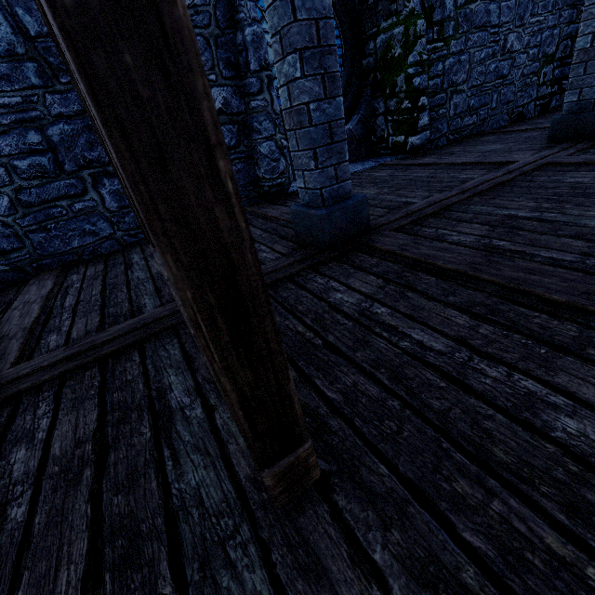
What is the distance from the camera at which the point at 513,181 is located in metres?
3.40

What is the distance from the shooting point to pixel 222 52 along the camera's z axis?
411 centimetres

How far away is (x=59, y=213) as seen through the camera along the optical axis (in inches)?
151

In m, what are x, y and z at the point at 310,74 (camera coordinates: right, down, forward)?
(0.10, -1.58, 2.11)

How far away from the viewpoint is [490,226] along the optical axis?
2.47 meters

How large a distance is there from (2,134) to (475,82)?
8520 mm

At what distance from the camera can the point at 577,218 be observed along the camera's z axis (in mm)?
2285

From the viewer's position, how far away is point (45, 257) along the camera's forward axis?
154 inches

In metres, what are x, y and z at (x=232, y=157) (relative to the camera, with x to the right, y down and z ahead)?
(-1.01, -2.18, 4.64)

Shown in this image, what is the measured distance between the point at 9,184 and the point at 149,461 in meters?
4.16

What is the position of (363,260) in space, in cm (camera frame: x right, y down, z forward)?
(53, -29, 239)

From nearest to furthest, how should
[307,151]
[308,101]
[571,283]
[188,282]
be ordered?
[188,282] → [571,283] → [308,101] → [307,151]

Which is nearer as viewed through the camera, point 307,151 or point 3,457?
point 3,457

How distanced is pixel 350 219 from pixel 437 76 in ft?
18.5

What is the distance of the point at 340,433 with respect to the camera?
1124mm

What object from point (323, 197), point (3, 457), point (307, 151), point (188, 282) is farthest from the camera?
point (323, 197)

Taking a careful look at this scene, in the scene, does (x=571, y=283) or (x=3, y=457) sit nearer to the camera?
(x=3, y=457)

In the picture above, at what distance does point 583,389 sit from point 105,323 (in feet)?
9.17

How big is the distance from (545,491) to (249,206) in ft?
15.7

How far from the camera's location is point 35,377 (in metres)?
1.81

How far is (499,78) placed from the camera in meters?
6.96

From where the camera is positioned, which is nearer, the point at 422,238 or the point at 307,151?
the point at 307,151

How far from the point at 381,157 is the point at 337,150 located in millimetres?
4991
